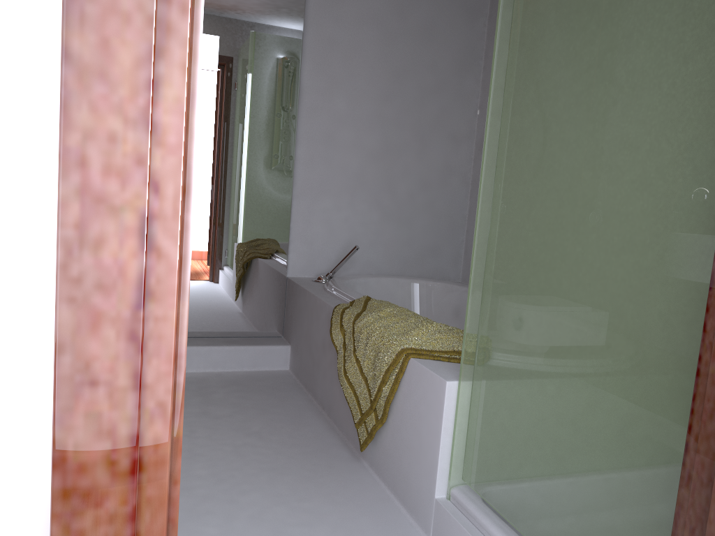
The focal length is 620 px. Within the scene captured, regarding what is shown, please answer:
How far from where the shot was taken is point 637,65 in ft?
3.71

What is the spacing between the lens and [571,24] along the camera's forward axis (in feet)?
4.28

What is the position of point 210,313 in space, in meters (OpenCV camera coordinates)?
(-0.74, 0.23, 3.14)

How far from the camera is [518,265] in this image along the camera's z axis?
1451 millimetres

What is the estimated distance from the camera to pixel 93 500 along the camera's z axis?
449mm

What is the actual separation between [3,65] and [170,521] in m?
0.37

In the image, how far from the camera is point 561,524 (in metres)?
1.28

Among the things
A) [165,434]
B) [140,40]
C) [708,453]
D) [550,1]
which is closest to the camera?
[140,40]

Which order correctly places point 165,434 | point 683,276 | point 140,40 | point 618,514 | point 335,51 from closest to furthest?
1. point 140,40
2. point 165,434
3. point 683,276
4. point 618,514
5. point 335,51

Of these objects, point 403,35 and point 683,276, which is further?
point 403,35

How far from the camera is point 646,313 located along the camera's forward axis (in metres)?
1.09

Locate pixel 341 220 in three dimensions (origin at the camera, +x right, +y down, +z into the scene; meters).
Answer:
(-0.09, -0.26, 3.33)

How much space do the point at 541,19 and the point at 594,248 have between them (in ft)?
1.83

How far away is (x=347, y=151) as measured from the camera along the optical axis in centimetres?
329

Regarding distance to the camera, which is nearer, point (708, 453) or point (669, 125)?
point (708, 453)

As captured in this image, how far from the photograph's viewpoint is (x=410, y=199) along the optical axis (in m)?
3.45

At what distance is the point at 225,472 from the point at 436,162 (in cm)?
213

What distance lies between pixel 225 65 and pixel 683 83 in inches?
93.9

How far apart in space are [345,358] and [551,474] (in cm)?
101

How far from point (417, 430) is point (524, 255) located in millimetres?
646

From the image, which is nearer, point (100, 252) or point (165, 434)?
point (100, 252)

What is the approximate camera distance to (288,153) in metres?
3.16

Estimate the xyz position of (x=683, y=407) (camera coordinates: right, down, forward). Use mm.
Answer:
(533, 228, 1014)
